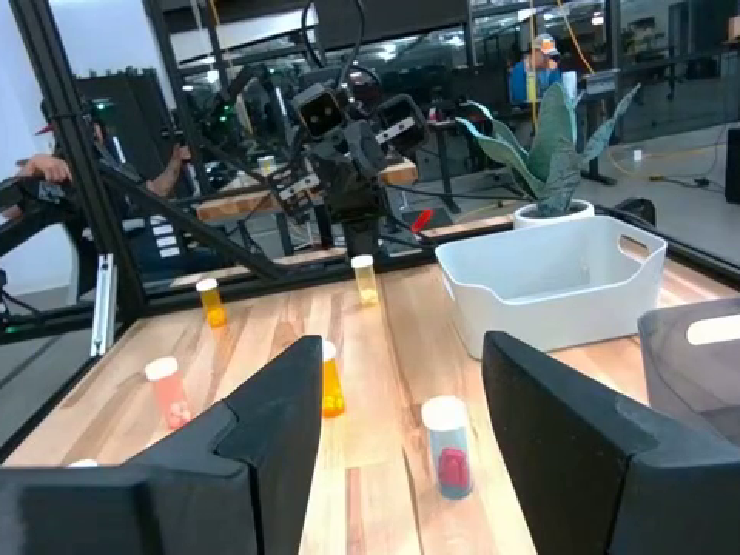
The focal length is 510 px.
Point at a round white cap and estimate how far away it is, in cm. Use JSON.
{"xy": [446, 413], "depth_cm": 30.9}
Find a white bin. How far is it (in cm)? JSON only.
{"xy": [548, 284], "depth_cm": 56.6}
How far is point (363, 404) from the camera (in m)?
0.434
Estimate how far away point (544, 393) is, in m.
0.078
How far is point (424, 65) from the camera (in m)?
3.741
